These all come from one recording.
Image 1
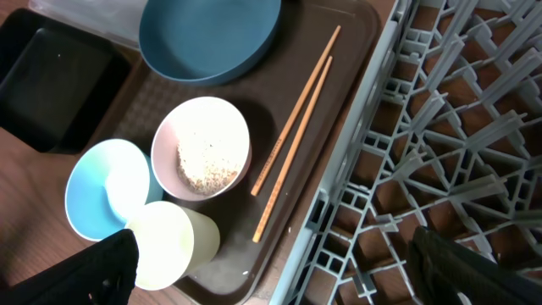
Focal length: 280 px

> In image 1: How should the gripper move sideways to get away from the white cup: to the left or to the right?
right
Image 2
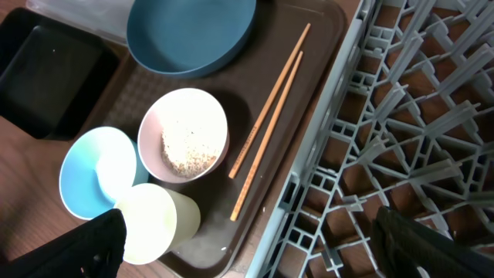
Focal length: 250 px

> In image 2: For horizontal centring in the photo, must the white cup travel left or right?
right
